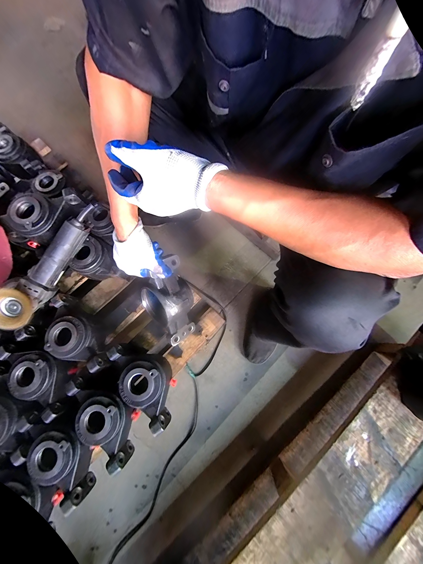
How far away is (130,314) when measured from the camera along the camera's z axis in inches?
23.30

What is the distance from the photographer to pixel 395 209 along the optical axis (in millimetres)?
180

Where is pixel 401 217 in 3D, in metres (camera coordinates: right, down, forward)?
(0.170, -0.058, 0.177)

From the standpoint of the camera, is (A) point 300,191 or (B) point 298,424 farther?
(B) point 298,424

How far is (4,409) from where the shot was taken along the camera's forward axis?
46.3cm

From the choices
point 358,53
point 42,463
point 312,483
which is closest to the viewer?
point 358,53

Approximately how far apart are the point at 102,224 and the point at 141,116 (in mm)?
337

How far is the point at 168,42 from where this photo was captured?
22.2 cm

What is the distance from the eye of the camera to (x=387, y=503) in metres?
0.584

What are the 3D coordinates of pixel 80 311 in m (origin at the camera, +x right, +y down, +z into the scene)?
(-0.396, 0.088, 0.598)

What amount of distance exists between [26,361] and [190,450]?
0.513 m

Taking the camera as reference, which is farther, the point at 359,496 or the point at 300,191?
the point at 359,496

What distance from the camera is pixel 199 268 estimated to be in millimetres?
736

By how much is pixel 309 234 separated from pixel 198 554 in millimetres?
862

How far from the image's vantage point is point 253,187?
21.0 centimetres

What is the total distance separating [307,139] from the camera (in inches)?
7.70

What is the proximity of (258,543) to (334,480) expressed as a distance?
0.225 metres

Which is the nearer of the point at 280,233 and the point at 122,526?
the point at 280,233

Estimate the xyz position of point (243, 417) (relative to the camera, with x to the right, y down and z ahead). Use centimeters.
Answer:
(10.1, 42.2, 61.9)

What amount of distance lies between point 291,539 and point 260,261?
0.717m

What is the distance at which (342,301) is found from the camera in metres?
0.215

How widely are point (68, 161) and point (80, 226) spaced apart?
22.79 inches

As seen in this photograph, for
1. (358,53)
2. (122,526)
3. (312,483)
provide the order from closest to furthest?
(358,53), (312,483), (122,526)
